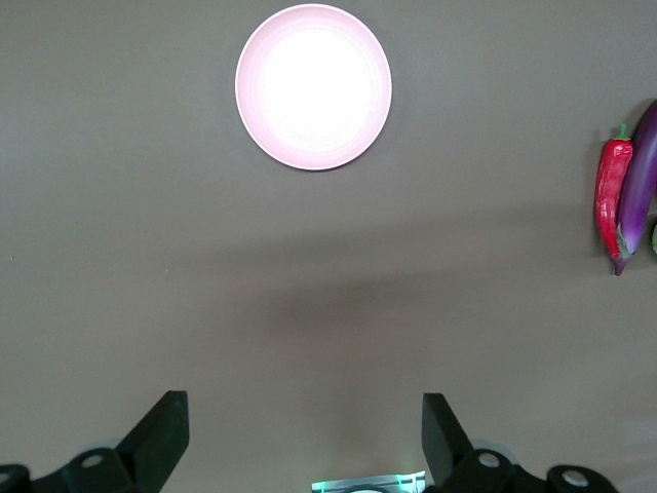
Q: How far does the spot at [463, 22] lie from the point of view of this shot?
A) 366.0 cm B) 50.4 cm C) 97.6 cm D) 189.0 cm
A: B) 50.4 cm
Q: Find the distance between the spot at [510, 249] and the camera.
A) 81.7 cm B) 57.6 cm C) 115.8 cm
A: B) 57.6 cm
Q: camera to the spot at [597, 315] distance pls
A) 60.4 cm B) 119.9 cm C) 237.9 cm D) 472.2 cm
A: A) 60.4 cm
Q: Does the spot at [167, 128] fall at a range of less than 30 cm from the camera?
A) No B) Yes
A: A) No
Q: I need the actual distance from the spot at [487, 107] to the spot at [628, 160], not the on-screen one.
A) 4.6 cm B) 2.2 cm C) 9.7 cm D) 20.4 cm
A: D) 20.4 cm
